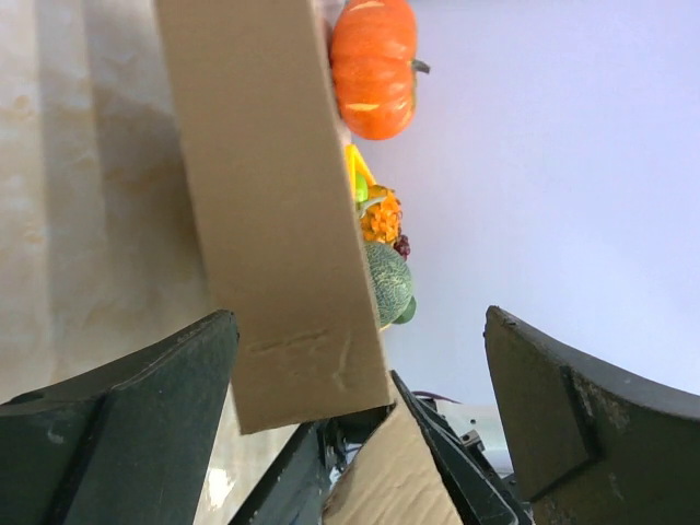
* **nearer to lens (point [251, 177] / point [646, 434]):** point [646, 434]
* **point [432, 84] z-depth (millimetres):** 875
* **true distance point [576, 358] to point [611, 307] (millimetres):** 866
